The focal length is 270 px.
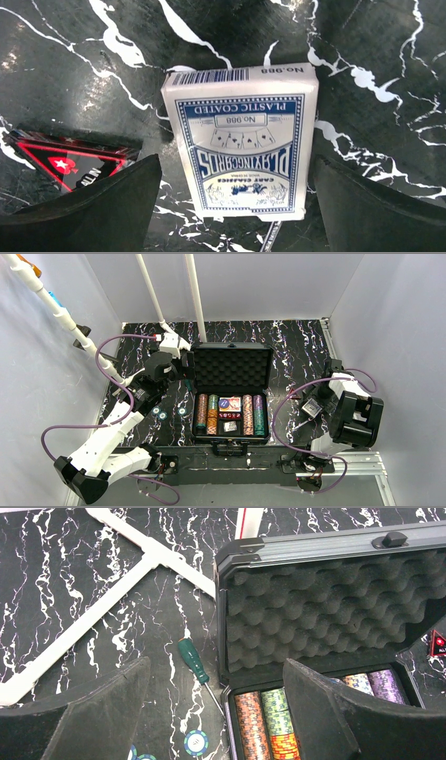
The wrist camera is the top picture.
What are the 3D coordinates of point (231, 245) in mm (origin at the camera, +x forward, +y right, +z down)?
(226, 7, 100)

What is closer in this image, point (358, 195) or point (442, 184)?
point (358, 195)

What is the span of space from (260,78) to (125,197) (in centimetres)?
7.1

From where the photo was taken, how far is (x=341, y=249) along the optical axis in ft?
0.342

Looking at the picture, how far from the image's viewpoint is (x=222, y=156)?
0.135 metres

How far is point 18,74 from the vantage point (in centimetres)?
13.6

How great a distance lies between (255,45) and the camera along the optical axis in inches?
4.65

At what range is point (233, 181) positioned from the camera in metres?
0.146

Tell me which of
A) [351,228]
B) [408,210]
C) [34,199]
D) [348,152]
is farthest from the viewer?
[34,199]

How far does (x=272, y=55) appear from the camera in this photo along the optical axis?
12.0 cm

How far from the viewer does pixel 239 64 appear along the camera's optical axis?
0.124 m

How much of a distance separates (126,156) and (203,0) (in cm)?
9.7

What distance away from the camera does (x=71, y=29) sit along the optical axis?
120 millimetres

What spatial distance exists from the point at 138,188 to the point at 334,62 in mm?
102

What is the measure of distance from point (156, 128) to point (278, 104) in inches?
2.77

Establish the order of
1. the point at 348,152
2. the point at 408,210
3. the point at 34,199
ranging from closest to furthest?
the point at 408,210 → the point at 348,152 → the point at 34,199

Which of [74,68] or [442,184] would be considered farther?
[442,184]

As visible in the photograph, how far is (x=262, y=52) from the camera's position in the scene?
0.120 m

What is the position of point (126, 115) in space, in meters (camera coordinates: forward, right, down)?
(0.147, -0.051, -0.006)

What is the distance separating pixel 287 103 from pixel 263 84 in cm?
1.4

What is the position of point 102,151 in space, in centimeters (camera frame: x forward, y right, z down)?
(15.9, -6.8, 1.5)

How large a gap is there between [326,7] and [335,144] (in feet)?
0.252

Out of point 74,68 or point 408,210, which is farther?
point 74,68
